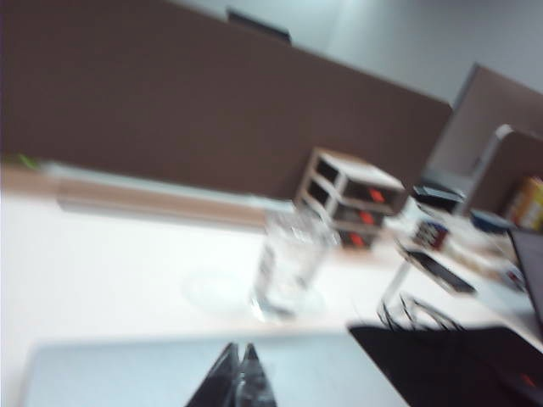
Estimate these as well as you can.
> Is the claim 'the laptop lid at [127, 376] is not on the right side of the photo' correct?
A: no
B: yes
B
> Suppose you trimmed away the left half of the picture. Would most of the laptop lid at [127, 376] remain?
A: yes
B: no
B
